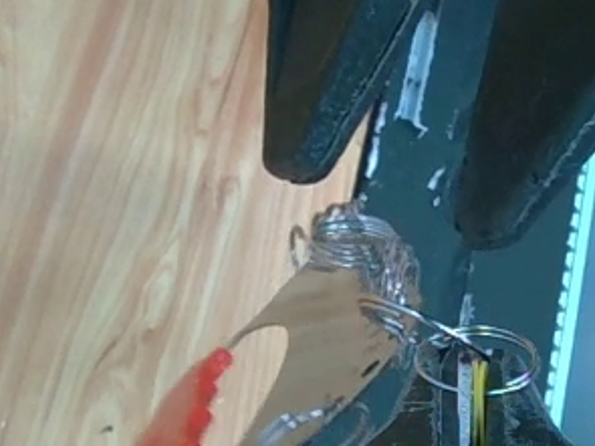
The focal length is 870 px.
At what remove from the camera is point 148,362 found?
38.4cm

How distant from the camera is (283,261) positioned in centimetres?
40.8

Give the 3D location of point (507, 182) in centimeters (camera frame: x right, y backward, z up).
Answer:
(3.7, -14.9, 0.7)

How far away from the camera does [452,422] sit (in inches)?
4.22

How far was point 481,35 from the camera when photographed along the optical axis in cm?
46.0

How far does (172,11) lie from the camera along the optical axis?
0.417m

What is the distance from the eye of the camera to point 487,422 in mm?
107

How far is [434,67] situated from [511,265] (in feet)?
0.358

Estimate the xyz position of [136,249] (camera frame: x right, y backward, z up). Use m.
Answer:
(-0.066, -0.391, -0.012)

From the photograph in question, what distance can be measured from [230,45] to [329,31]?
30.3 cm

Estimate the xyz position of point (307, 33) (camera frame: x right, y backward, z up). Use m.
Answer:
(0.002, -0.131, 0.027)

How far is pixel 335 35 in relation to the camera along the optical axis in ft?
0.403

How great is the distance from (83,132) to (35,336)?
0.286 feet

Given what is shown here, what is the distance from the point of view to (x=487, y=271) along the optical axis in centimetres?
43.1

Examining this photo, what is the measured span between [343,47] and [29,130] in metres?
0.291

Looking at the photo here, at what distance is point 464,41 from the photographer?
45.7 cm
